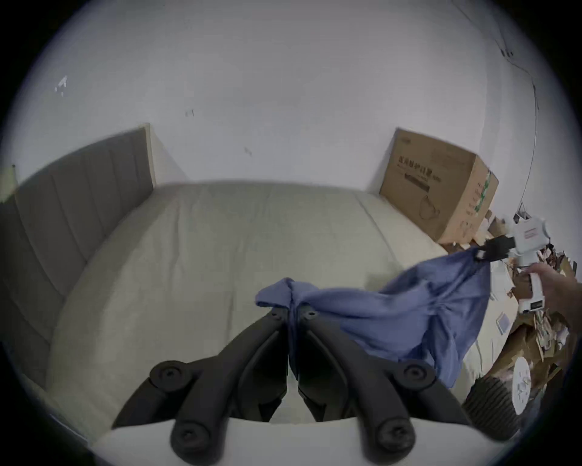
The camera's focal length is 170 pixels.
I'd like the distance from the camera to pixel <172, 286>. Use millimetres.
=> It's roughly 329 millimetres from the lens.
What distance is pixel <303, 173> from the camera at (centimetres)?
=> Its depth is about 98.7 centimetres.
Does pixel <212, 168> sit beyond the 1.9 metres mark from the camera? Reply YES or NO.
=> NO
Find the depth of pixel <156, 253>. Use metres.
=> Depth: 0.398 metres.
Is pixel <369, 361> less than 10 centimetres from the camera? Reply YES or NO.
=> YES
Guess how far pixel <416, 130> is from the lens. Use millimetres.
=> 894 millimetres, roughly.
